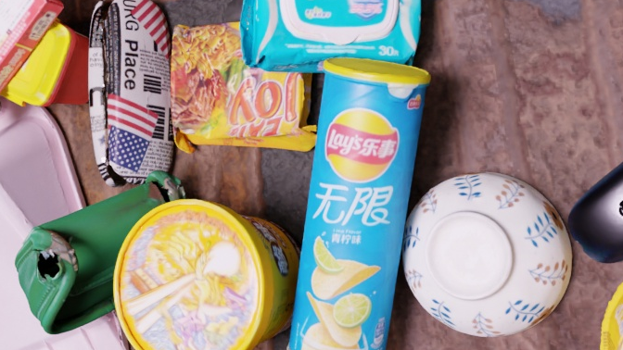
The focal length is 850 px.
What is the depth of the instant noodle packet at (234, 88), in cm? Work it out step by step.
Edge pixels: (171, 87), (311, 87)
Physical size ≈ 11.2 cm
Apparent size = 311 - 171 = 140 px
Depth = focal length × physical size / apparent size = 850 × 11.2 / 140 = 68.0 cm
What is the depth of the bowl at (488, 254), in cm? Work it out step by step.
Edge pixels: (403, 254), (572, 254)
Physical size ≈ 11.4 cm
Apparent size = 572 - 403 = 169 px
Depth = focal length × physical size / apparent size = 850 × 11.4 / 169 = 57.3 cm
